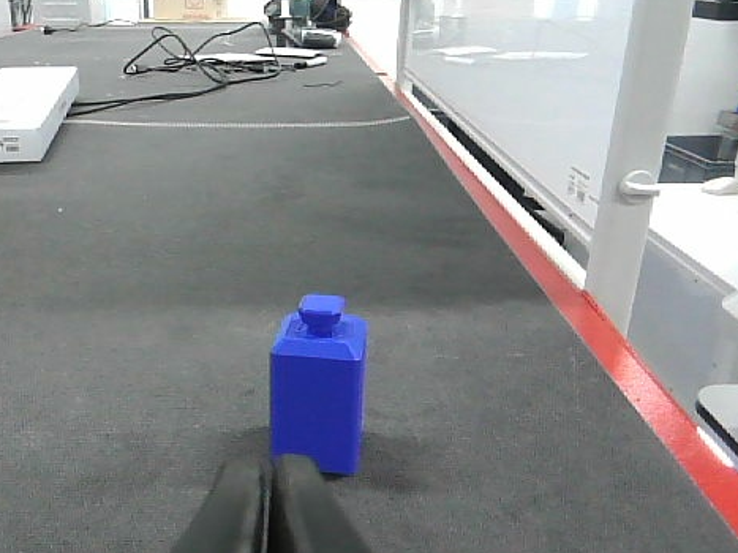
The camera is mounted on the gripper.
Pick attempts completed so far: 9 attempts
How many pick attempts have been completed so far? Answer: 9 attempts
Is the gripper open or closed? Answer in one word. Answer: Closed
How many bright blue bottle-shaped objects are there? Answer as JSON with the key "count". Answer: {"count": 1}
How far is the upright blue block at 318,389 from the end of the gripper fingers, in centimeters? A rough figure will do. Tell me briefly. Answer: Approximately 27 cm.
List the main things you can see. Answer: Blue bottle-shaped object, white box, black cables, whiteboard, gripper
